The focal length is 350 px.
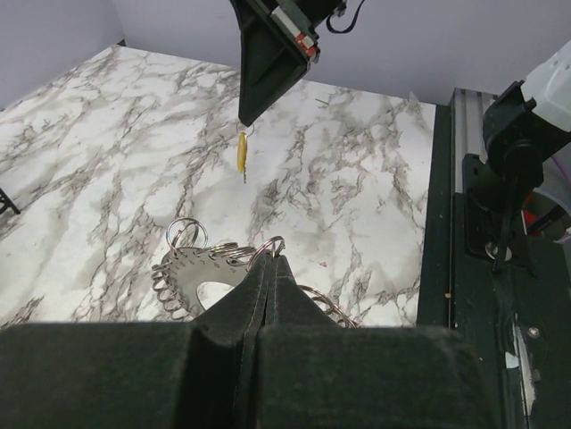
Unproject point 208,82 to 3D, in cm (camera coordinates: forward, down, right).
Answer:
(67.4, -26.3, -15.4)

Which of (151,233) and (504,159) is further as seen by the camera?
(151,233)

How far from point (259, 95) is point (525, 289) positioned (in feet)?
1.16

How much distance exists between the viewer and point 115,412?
29 mm

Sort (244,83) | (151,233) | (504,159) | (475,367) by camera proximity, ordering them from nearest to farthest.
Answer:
(475,367) → (244,83) → (504,159) → (151,233)

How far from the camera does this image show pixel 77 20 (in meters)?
0.69

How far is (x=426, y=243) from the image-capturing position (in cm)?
43.4

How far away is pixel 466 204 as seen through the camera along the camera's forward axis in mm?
466

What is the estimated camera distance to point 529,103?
0.34 metres

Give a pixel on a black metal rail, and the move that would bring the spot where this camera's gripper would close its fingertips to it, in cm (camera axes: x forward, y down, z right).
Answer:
(464, 224), offset (29.8, -1.1, 23.3)

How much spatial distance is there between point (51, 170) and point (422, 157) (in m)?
0.55

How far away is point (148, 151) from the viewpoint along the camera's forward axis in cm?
52.7

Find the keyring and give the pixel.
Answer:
(201, 273)

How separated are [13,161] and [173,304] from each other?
35.8 cm

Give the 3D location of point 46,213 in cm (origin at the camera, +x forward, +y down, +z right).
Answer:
(43.9, -0.7, -30.6)

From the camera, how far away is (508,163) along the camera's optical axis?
372 mm

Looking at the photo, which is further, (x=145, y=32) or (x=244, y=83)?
(x=145, y=32)

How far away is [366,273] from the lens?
393 mm

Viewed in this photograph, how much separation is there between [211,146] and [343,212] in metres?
0.23
